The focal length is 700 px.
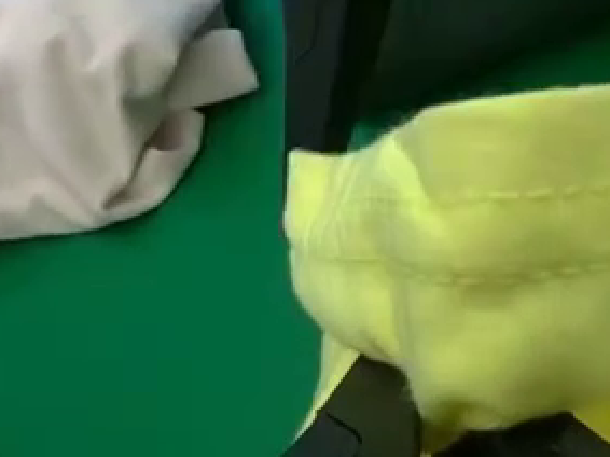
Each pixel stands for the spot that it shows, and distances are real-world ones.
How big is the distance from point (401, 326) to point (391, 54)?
20.1cm

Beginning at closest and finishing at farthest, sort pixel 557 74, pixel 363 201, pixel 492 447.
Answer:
pixel 492 447, pixel 363 201, pixel 557 74

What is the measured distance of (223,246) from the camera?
0.926 ft

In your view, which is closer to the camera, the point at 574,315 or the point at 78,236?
the point at 574,315

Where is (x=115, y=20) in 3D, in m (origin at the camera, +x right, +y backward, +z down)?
(-0.079, -0.296, -0.087)

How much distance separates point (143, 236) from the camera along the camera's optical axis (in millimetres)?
306

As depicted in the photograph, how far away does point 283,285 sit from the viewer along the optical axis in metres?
0.257

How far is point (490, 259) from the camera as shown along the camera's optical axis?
79 millimetres

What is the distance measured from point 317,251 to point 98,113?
22.3cm

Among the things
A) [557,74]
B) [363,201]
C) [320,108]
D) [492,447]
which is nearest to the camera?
[492,447]

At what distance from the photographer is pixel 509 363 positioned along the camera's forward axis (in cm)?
7.8

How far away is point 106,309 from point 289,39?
0.594 ft

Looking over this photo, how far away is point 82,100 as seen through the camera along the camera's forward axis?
297 millimetres

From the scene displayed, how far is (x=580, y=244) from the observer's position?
0.079 meters

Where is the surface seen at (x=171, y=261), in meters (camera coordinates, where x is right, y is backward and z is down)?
(-0.055, -0.289, 0.014)

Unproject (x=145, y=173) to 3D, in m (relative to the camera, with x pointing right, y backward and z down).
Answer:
(-0.069, -0.308, -0.024)

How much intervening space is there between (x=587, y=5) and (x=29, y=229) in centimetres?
25.8

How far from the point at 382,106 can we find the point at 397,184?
207 mm

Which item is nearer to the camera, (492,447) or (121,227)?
(492,447)

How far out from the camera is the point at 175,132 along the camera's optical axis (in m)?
0.320

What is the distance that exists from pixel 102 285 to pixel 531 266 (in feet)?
0.810

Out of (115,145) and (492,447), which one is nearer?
(492,447)

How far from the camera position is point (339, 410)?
0.244 ft
